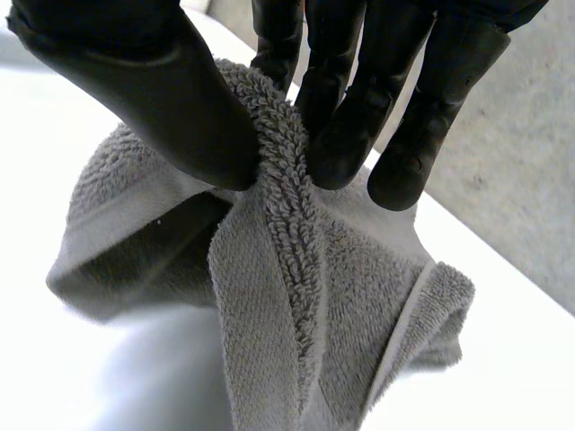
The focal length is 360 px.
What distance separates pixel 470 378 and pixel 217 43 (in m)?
0.767

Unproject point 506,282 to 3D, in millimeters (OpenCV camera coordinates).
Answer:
(344, 108, 545)

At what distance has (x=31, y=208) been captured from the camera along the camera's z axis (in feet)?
0.944

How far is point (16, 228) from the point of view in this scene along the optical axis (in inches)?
10.54

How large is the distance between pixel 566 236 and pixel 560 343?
17.9 cm

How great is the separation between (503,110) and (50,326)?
66.4cm

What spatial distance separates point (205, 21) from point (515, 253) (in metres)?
0.838

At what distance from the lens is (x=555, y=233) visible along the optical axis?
0.569 meters

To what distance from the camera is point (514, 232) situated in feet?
1.982

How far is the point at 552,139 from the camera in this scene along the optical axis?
545mm

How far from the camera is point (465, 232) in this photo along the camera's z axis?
0.629 m

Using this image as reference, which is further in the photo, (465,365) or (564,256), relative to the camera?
(564,256)

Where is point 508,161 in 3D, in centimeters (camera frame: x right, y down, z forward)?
(37.5, -8.6, 58.8)

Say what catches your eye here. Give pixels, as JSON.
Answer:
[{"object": "towel", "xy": [287, 270]}]

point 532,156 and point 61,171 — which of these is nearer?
point 61,171

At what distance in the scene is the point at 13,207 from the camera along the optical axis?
0.283 metres

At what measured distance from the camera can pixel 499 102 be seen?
57.9 cm
